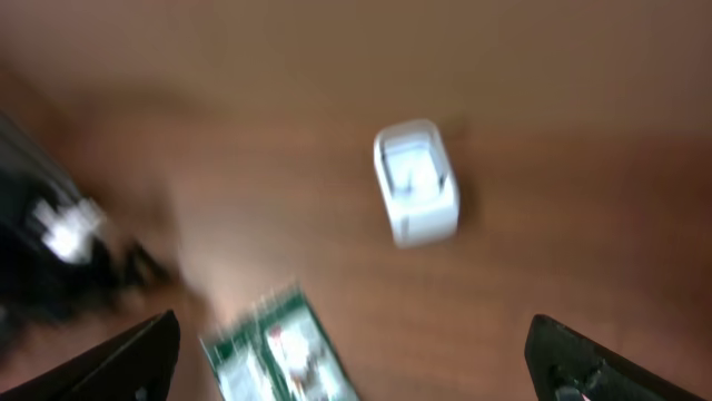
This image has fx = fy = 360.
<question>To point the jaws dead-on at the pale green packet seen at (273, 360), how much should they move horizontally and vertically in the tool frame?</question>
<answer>97 millimetres left, 282 millimetres down.</answer>
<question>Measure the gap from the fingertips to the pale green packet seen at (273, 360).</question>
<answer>381 millimetres.</answer>
